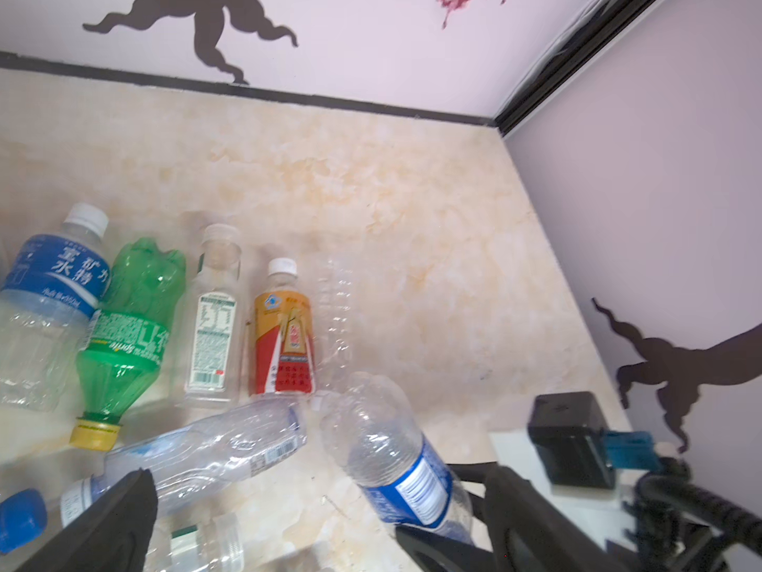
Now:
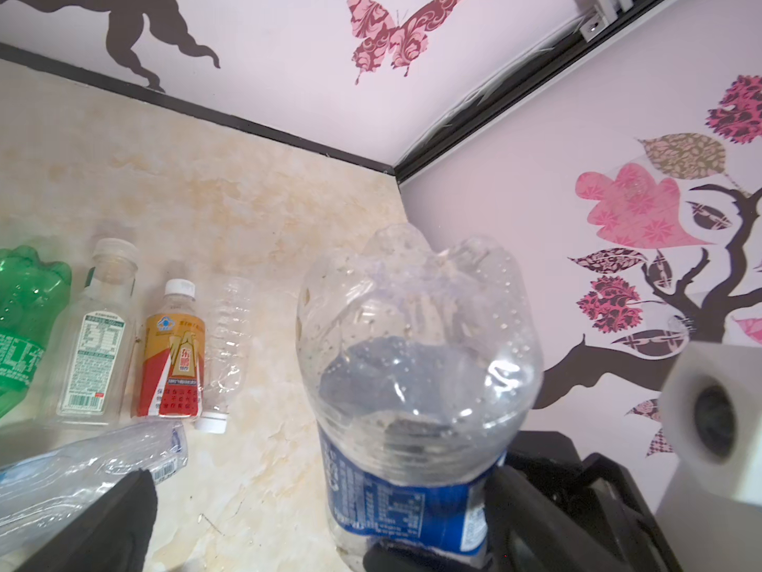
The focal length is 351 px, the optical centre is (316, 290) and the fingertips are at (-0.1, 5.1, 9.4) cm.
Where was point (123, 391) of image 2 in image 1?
[240, 371]
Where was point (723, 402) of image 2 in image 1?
out of view
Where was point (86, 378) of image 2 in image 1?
[206, 356]
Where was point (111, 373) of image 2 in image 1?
[228, 352]
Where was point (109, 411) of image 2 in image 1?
[229, 389]
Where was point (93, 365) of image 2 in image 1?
[212, 344]
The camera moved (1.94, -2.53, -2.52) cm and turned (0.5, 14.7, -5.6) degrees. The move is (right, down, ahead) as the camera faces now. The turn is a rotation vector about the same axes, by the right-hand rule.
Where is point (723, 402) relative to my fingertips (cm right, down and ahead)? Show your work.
Same point in image 1: out of view, so can't triangulate
Depth ≈ 10.1 cm
Right of the camera = (x − centre x) × depth ÷ focal length = (723 − 316) × 10.1 ÷ 351 = 11.7 cm
Down from the camera = (y − centre y) × depth ÷ focal length = (402 − 290) × 10.1 ÷ 351 = 3.2 cm
From the fingertips = (right, down, depth) − fingertips = (11.7, 3.2, 10.1) − (-0.1, 5.1, 9.4) = (11.8, -1.9, 0.7) cm
Between the fingers? no
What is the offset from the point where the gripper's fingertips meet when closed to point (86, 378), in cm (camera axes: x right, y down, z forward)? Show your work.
Same point in image 1: (206, 356)
Lens distortion: small
With the camera's turn undone = (206, 356) rotated by (-0.5, -14.7, 5.6) degrees = (88, 351)
Shift in y = 351 − 378 = -27 px
Pixels from centre = 351 − 290 = 61 px
Depth = (focal length × move down − pixels from centre × move ahead) ÷ shift = (351 × (-2.53) − 61 × (-2.52)) ÷ (-27) = (-888.03 − (-153.72)) ÷ (-27) = -734.31 ÷ (-27) = 27.2 cm
Right of the camera ≈ -17.9 cm
Down from the camera ≈ 6.4 cm
From the fingertips = (right, down, depth) − fingertips = (-17.9, 6.4, 27.2) − (-0.1, 5.1, 9.4) = (-17.8, 1.3, 17.8) cm
Between the fingers? no
